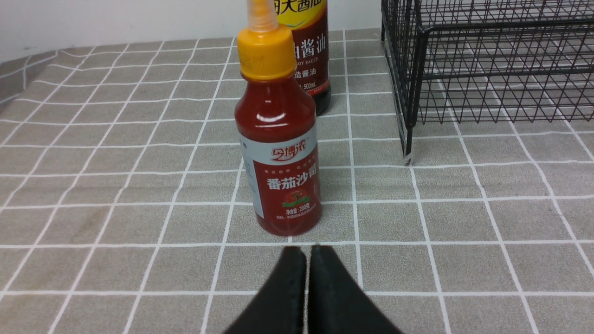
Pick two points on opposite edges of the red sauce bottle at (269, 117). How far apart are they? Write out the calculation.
Actual size: about 5.0 cm
Endpoints: (235, 120), (315, 115)
Size in the image = sqrt((315 - 235)^2 + (120 - 115)^2) = 80 px
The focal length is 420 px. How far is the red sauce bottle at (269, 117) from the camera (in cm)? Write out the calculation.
Distance from the camera = focal length * actual size / size in the image = 420 * 5.0 / 80 = 26.2 cm
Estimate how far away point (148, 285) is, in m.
0.288
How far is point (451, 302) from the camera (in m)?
0.262
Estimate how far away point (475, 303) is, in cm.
26.1
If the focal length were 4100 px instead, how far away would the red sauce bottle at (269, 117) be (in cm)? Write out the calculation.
Distance from the camera = focal length * actual size / size in the image = 4100 * 5.0 / 80 = 256.2 cm
